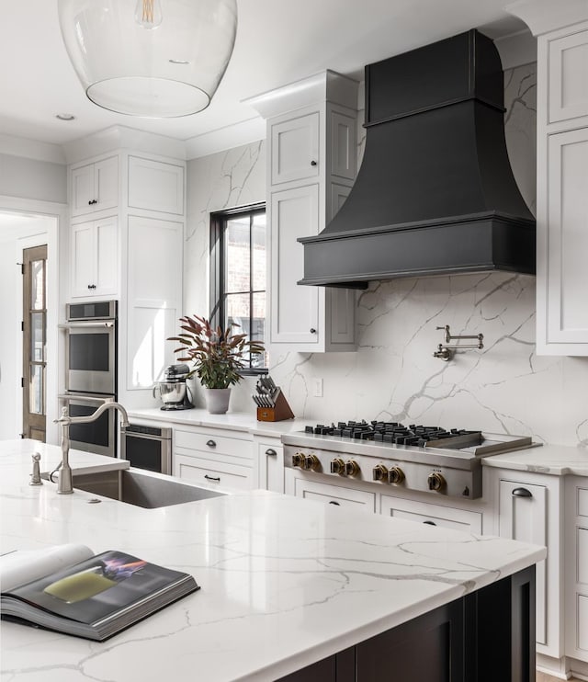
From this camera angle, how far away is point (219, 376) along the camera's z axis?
15.3 feet

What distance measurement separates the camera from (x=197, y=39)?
146 cm

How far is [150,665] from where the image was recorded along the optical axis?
103cm

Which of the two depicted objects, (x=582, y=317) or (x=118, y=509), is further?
(x=582, y=317)

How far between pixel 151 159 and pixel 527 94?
2.81 metres

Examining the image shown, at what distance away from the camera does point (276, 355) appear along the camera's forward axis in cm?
463

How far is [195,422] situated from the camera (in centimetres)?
429

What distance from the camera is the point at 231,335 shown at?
514cm

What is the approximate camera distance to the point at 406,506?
3.21 m

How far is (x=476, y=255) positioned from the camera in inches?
117

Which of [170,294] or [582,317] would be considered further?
[170,294]

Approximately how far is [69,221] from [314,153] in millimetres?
2362

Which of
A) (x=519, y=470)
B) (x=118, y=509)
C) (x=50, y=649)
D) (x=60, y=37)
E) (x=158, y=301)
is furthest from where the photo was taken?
(x=158, y=301)

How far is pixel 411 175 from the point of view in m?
3.42

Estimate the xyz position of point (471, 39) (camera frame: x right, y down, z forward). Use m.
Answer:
(0.84, -1.42, 3.31)

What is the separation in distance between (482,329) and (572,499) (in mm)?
1071

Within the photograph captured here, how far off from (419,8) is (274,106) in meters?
1.23

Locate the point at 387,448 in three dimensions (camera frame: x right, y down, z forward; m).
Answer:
(0.42, 0.49, 3.19)

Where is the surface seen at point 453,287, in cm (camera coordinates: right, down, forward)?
(83, -28, 369)

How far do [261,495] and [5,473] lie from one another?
101 centimetres

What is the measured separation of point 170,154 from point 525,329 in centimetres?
307

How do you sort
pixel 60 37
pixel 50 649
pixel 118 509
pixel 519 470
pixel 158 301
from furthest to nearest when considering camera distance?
pixel 158 301 > pixel 60 37 > pixel 519 470 > pixel 118 509 > pixel 50 649

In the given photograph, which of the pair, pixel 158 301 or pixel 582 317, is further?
pixel 158 301
